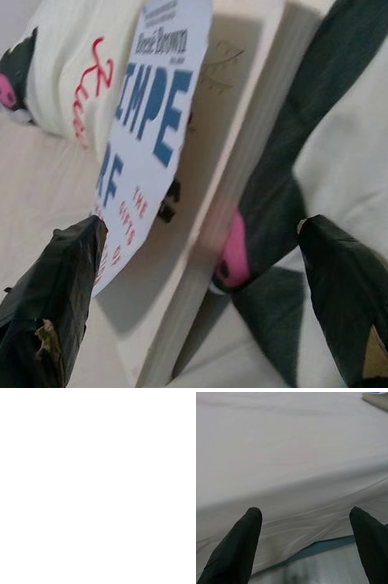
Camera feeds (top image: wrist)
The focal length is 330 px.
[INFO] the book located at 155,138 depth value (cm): 15.0
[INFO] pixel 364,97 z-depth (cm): 10.3
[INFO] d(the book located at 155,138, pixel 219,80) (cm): 3.8
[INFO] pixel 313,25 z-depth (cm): 12.3
